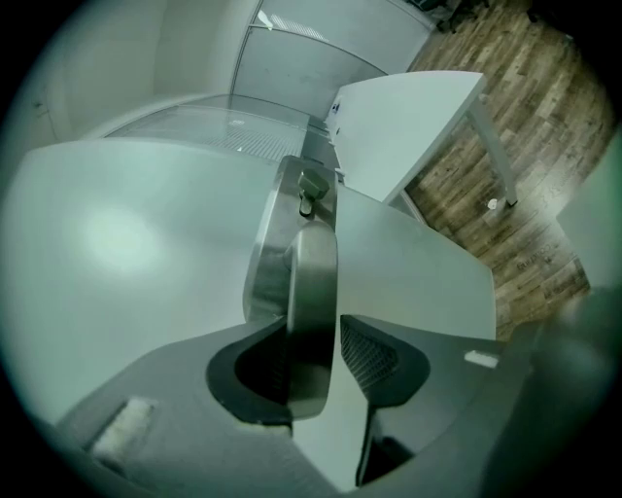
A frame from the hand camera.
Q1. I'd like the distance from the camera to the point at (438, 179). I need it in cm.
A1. Somewhere near 82.5 centimetres.

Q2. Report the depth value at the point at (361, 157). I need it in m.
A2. About 0.587 metres from the camera.

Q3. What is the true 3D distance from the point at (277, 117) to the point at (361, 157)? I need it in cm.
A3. Estimated: 114.9 centimetres.

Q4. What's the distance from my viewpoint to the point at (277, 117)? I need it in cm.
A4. Around 112.9 centimetres.

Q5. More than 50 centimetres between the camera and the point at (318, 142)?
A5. Yes.

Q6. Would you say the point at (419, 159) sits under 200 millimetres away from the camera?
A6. No.

